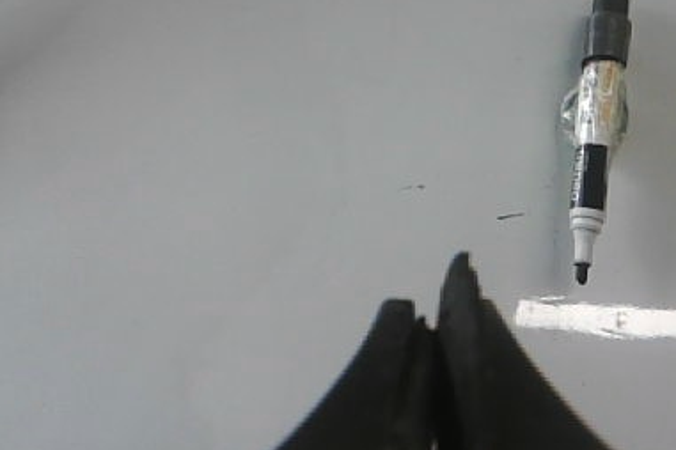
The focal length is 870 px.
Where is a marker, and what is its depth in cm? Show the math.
Pixel: (600, 116)
Endpoints: (564, 130), (626, 133)
Span in the image = √((626 − 564)² + (133 − 130)²) = 62 px
Real span ≈ 2.7 cm
Depth = focal length × real span / span in the image = 870 × 2.7 / 62 = 37.9 cm
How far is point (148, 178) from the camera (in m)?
0.388
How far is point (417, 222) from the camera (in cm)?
38.1
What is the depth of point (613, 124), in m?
0.369
